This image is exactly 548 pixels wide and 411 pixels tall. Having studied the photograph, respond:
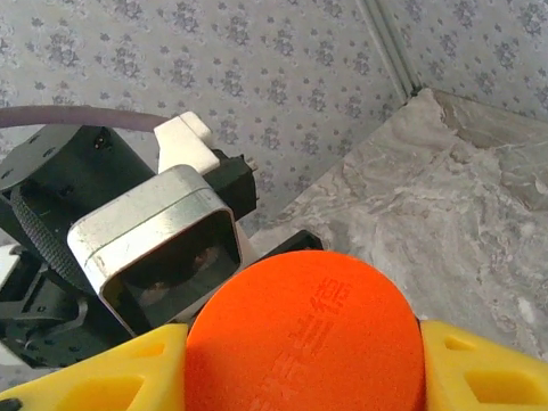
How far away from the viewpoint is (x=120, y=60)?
67.5 centimetres

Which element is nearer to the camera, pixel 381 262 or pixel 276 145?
pixel 381 262

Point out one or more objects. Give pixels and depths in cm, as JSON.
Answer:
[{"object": "cap", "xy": [305, 358], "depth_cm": 8.0}]

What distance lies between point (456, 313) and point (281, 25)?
0.54m

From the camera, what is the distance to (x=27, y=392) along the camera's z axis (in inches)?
2.78

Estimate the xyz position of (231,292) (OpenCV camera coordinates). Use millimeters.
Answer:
(-8, 17, 91)

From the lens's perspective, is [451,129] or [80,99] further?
[451,129]

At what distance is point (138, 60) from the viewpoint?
68.5 cm

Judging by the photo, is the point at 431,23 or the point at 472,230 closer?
the point at 472,230

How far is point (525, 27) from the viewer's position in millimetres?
558

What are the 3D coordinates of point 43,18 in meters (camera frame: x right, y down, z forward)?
(-0.318, -0.259, 0.614)

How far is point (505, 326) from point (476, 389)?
476 mm

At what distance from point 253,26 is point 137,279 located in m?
0.69

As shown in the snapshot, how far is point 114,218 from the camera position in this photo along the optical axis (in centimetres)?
12.5

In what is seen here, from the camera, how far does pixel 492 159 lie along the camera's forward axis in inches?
25.18

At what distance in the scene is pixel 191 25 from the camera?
2.279 ft

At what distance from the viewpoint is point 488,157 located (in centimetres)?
64.8

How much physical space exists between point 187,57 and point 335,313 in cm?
69.5
